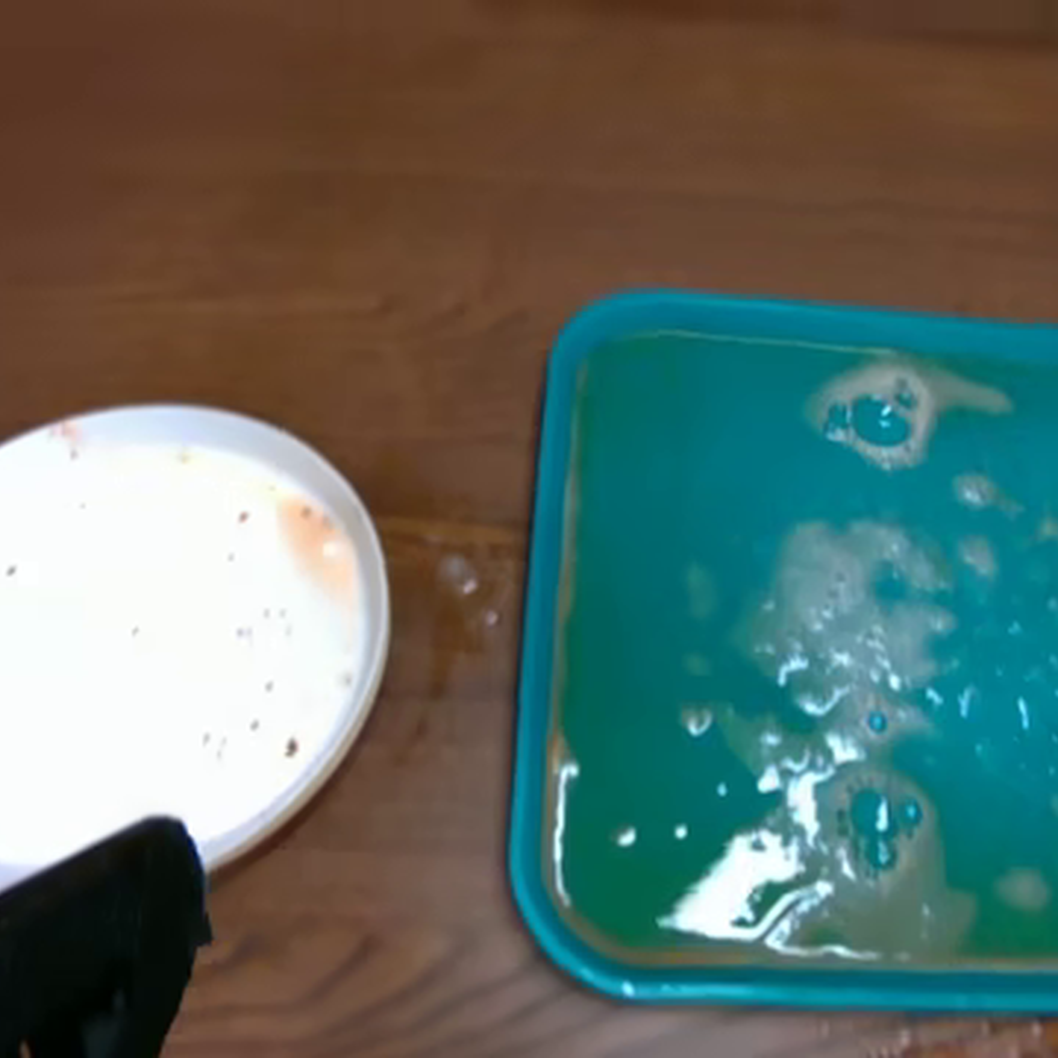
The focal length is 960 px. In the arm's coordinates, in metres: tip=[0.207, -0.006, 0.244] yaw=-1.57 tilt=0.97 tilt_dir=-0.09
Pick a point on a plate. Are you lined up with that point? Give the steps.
Plate: at (86, 648)
Going straight down, the gripper lands at: (561, 1006)
Gap right in the image ≈ -0.180 m
Gap up in the image ≈ 0.115 m
Image right, in the arm's axes = (cos(yaw), sin(yaw)) = (cos(-1.57), sin(-1.57)) = (0.001, -1.000)
Image up, in the arm's axes = (-sin(yaw), cos(yaw)) = (1.000, 0.001)
Move = gap right · image right + gap up · image up = -0.180 · (0.001, -1.000) + 0.115 · (1.000, 0.001) = (0.115, 0.180) m
Target = tip + move = (0.207, -0.006) + (0.115, 0.180) = (0.322, 0.174) m
Distance to move = √(0.115² + 0.180²) = 0.214 m
Lined up (within 0.02 m)? 0.214 ≥ 0.02, so no
